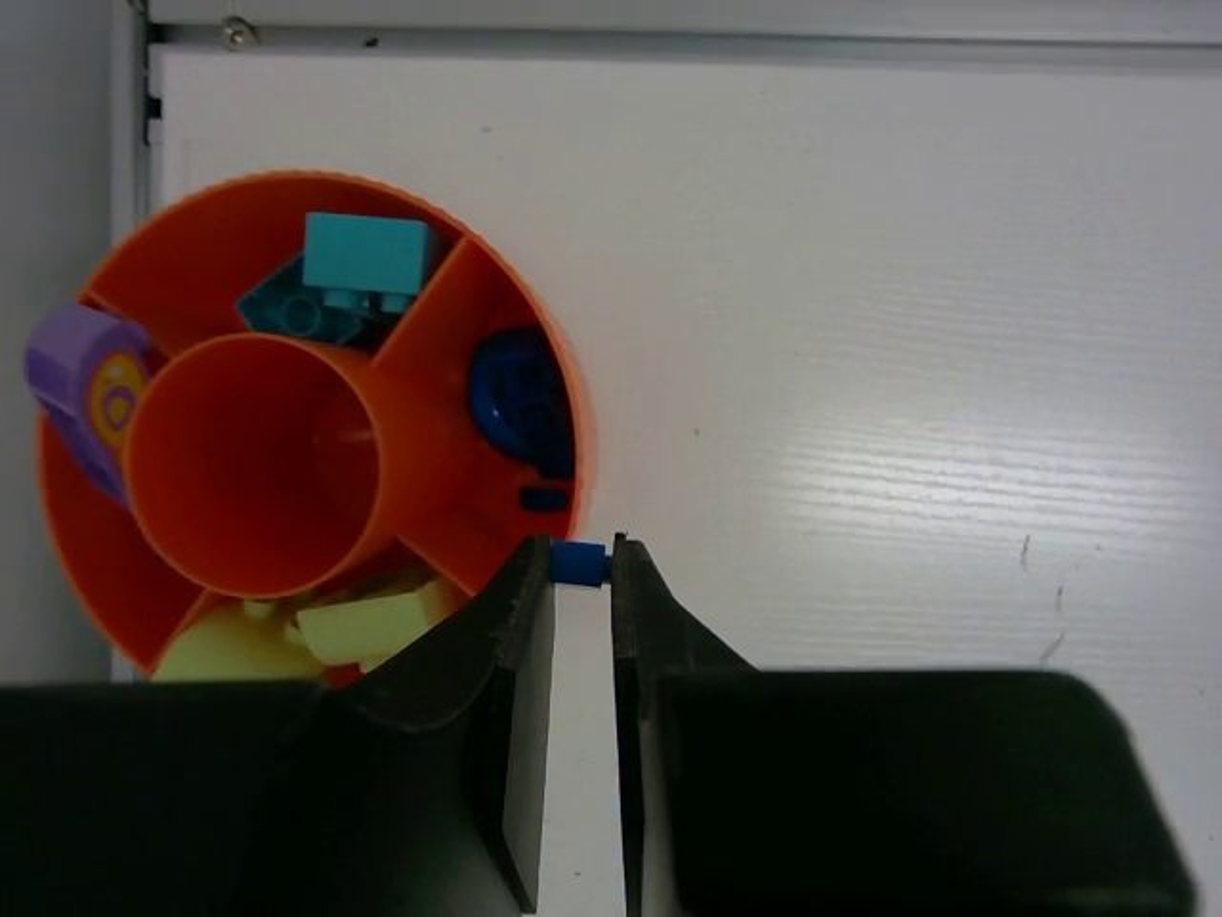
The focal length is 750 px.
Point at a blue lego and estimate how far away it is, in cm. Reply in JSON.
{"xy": [371, 266], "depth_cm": 19.2}
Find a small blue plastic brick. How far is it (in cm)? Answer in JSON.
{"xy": [579, 562], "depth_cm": 14.0}
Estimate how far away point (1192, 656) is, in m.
0.278
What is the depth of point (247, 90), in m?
0.283
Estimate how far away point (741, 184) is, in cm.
27.6
